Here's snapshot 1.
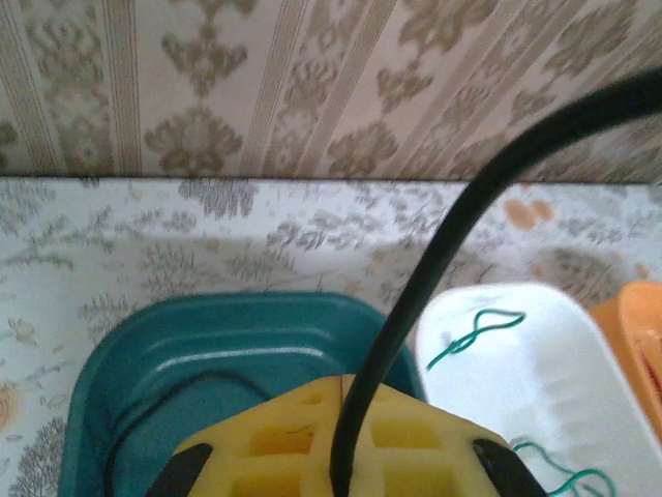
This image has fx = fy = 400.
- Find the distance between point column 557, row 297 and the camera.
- 29.6 centimetres
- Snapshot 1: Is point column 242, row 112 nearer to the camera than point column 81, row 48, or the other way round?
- Point column 81, row 48
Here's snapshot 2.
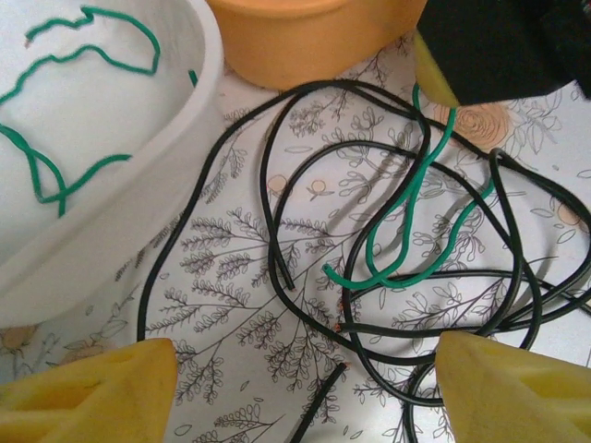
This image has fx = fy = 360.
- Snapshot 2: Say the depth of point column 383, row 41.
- 18.8 centimetres
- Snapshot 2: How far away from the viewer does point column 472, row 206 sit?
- 16.9 centimetres
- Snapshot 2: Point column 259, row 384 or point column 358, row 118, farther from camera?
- Point column 358, row 118
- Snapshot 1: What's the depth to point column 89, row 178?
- 28.5 centimetres
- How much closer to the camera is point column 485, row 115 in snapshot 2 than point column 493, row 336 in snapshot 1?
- 14.0 centimetres
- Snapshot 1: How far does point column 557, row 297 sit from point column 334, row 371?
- 17.3 centimetres
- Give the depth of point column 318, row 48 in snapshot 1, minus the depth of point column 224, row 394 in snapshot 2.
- 10.5 centimetres
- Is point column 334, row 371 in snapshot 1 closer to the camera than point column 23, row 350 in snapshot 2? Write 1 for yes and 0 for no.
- 0
